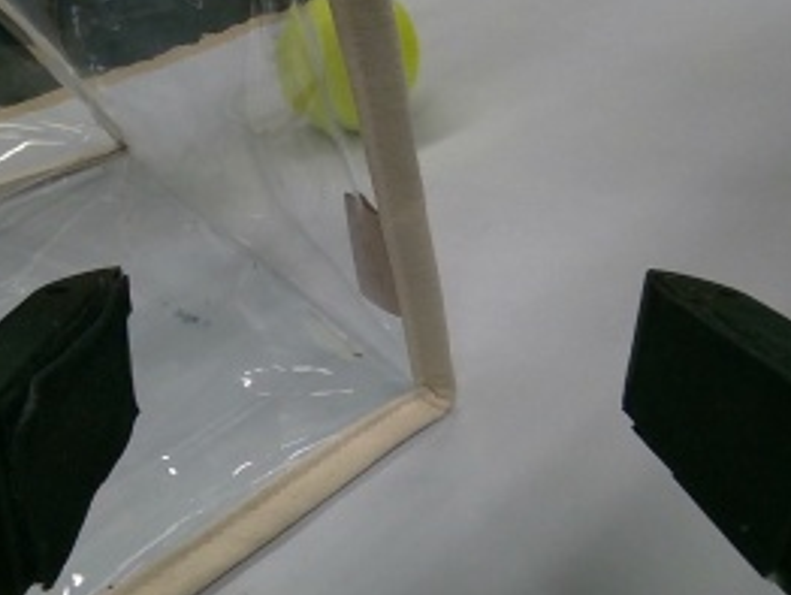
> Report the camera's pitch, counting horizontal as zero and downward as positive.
39°
